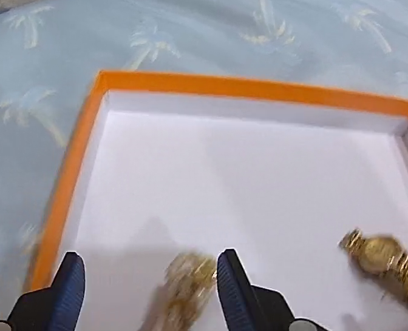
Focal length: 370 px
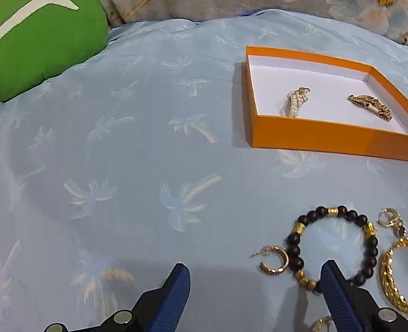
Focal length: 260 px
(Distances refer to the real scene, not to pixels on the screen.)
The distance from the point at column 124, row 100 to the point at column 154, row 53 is 0.147 m.
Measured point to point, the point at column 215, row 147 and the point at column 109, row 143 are 0.099 m apart.
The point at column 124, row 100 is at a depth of 0.289 m.
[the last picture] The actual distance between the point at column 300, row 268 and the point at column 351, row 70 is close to 0.348 m.
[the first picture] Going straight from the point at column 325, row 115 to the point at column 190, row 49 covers 0.098 m.
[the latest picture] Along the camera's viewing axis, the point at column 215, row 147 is 0.215 m out.
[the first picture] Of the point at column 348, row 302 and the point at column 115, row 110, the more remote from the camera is the point at column 115, row 110.
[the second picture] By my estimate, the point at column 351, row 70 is 0.336 m from the camera.
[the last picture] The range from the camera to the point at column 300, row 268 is 0.126 m.
